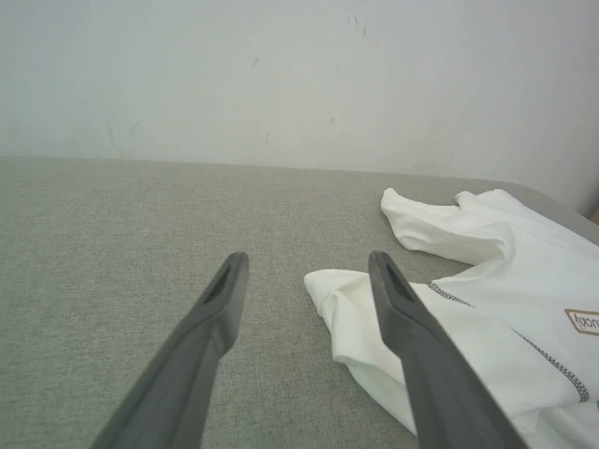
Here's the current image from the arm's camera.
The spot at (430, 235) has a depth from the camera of 0.278 m.
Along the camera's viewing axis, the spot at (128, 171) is 0.377 m out.
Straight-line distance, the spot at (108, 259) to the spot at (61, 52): 0.407 m.
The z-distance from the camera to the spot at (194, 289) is 0.226 m.
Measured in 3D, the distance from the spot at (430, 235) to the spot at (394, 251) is 0.036 m.
